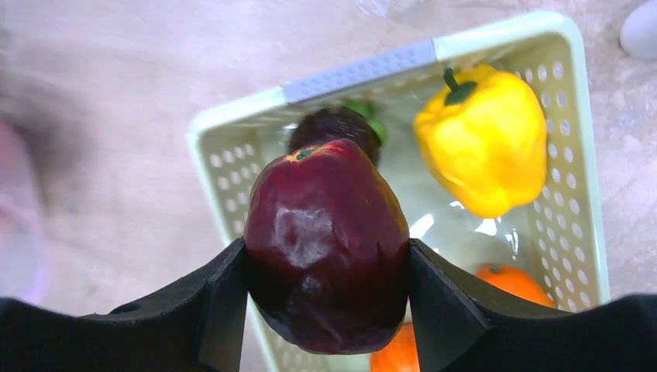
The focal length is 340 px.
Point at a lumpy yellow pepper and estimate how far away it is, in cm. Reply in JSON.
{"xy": [479, 128], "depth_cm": 18.1}
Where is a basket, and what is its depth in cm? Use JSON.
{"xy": [544, 238], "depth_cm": 23.6}
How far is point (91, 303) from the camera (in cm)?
34.8
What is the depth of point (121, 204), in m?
0.311
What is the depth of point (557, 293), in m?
0.236
